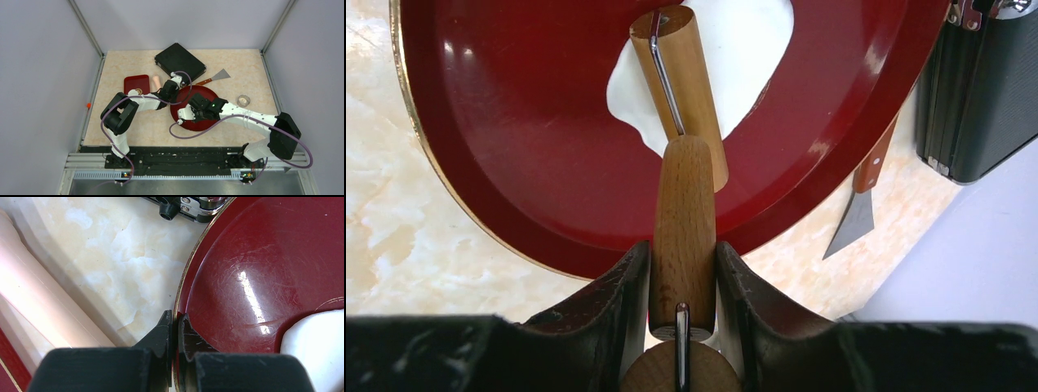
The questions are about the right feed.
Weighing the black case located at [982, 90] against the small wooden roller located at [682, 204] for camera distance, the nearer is the small wooden roller.
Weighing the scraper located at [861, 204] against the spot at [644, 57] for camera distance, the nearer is the spot at [644, 57].
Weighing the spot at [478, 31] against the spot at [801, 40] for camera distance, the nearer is the spot at [478, 31].
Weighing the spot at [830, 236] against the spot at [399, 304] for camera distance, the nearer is the spot at [399, 304].
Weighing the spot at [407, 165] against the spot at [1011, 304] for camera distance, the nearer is the spot at [407, 165].
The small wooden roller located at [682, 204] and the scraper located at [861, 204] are 322 millimetres apart.
